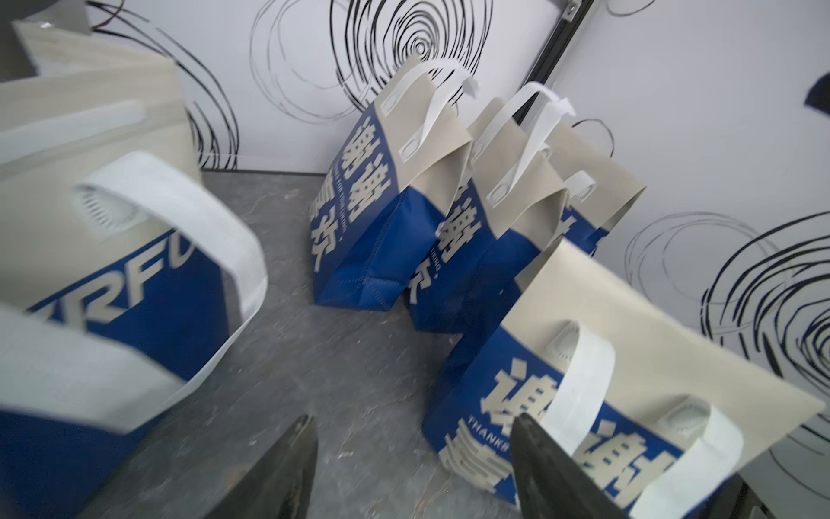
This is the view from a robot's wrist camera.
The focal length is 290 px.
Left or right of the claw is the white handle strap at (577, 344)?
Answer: right
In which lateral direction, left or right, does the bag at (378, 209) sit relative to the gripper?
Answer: left
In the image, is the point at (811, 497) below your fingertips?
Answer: yes
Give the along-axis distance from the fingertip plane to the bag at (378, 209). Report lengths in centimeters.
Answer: 22.4 centimeters
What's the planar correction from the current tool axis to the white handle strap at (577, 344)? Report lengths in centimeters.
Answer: right by 11.0 centimeters; down by 4.4 centimeters
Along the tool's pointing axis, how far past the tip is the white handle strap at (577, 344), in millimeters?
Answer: 86 millimeters
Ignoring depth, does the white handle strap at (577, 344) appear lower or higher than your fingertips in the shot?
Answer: higher
